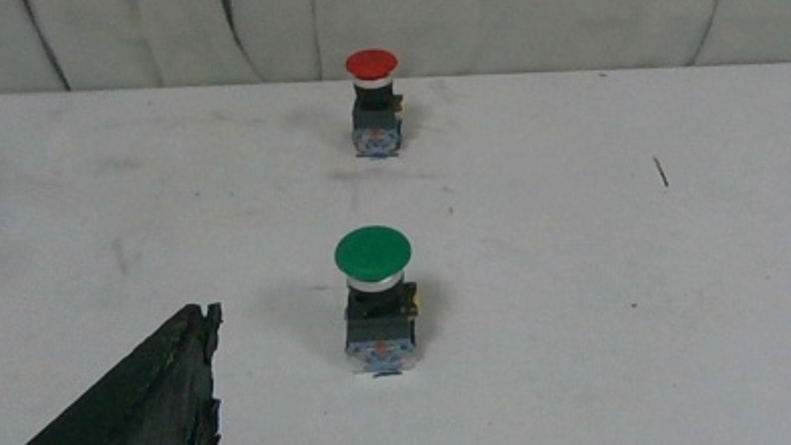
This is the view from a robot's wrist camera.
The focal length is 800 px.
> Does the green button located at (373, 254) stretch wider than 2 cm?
Yes.
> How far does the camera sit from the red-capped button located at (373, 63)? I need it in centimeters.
58.4 cm.
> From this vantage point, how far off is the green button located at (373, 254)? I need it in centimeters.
39.9 cm.
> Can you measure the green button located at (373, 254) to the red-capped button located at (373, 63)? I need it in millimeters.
215 mm.
